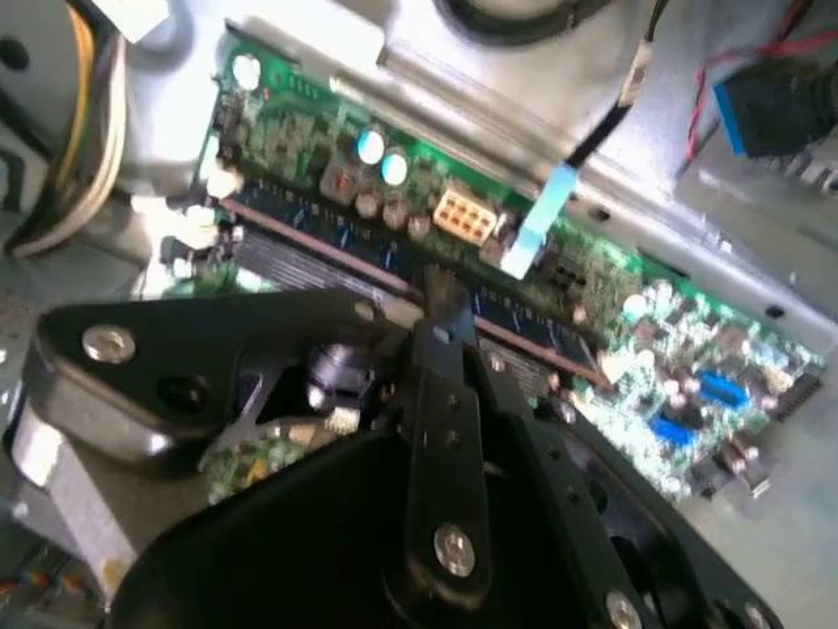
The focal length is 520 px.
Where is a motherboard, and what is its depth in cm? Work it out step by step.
Location: (678, 376)
Endpoints: (215, 108), (756, 434)
Span in pixels = sqrt((756 - 215)**2 + (434 - 108)**2) = 632 px
Actual span ~ 24.2 cm
Depth = focal length * actual span / span in pixels = 520 * 24.2 / 632 = 19.9 cm
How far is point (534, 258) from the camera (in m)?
0.17
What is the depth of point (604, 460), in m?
0.10
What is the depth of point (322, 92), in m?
0.16
